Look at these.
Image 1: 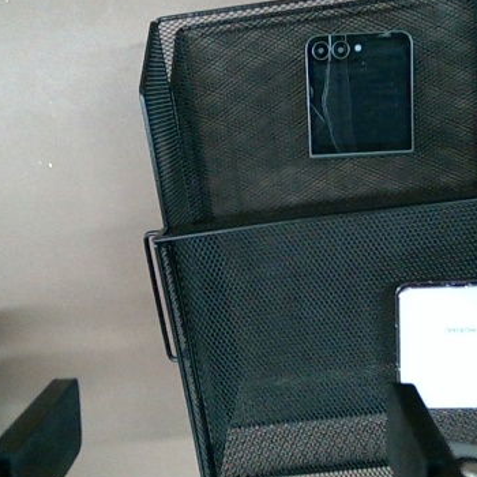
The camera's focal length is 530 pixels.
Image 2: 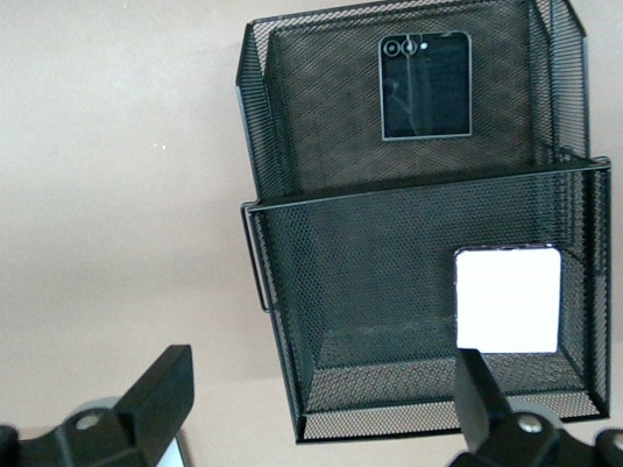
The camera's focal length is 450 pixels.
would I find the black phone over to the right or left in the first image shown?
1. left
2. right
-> 2. right
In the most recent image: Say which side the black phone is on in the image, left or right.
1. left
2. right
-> 2. right
